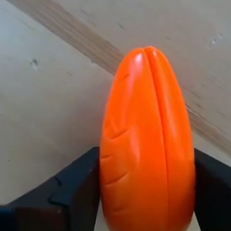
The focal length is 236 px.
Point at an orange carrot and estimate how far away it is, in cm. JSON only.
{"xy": [146, 152], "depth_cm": 7.9}
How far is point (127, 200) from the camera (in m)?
0.080
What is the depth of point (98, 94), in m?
0.103
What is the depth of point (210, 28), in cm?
10.1
